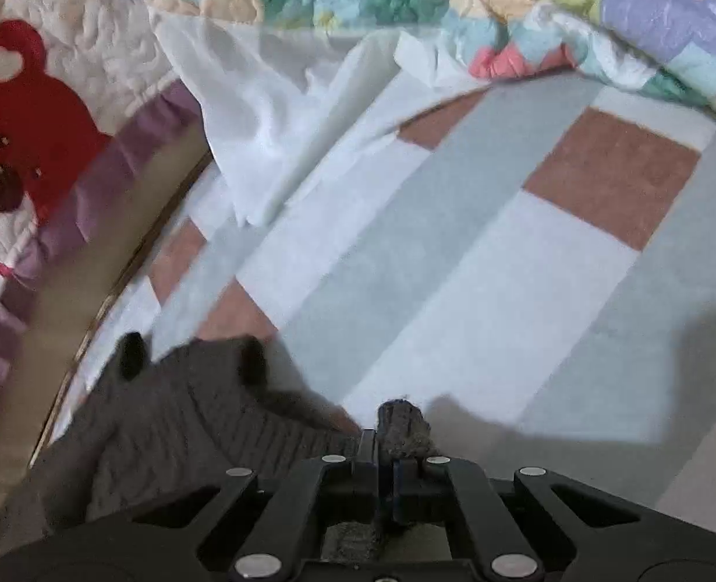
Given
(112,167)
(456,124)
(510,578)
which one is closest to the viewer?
(510,578)

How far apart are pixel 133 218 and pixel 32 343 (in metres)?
0.179

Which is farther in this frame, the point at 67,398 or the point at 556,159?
the point at 67,398

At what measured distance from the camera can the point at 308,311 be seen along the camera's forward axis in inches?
8.97

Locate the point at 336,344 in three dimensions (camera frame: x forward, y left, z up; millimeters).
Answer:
(207, 11, -26)

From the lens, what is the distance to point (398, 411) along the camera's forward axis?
0.135 meters

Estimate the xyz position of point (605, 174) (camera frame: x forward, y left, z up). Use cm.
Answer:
(16.7, -10.8, 5.5)

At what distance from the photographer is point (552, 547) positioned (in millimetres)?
61

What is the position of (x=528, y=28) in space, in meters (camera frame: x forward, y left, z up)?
(0.197, -0.090, 0.149)

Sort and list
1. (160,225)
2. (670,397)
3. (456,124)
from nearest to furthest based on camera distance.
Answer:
(670,397) → (456,124) → (160,225)

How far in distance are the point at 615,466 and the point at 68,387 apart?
508 mm

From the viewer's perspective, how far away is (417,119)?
0.251 m

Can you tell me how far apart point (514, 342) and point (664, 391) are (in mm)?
61

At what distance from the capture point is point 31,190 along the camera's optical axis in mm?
283

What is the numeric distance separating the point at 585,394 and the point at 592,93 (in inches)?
6.17

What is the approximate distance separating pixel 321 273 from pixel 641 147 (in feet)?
0.577

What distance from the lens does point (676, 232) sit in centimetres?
13.8

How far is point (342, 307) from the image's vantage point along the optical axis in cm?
21.6

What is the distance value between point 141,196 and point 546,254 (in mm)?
370

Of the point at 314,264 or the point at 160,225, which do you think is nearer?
the point at 314,264

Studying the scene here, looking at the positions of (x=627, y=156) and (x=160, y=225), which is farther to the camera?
(x=160, y=225)

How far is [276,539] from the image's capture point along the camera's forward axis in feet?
0.197

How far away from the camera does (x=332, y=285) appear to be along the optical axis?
22.6 cm
